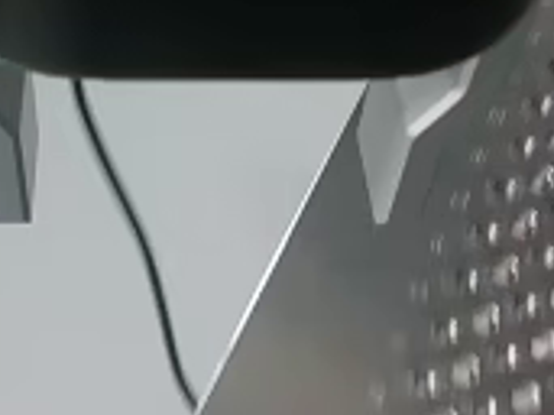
1. Between the surface at (526, 257) and the surface at (477, 335), what's the distance?
35 mm
2. Which one's further back, the surface at (46, 403) or the surface at (286, 338)?
the surface at (46, 403)
3. what depth is the surface at (477, 335) at
349 mm
4. Does the surface at (296, 338) fall at a range of less than 700 mm from the camera? Reply YES or NO.
YES
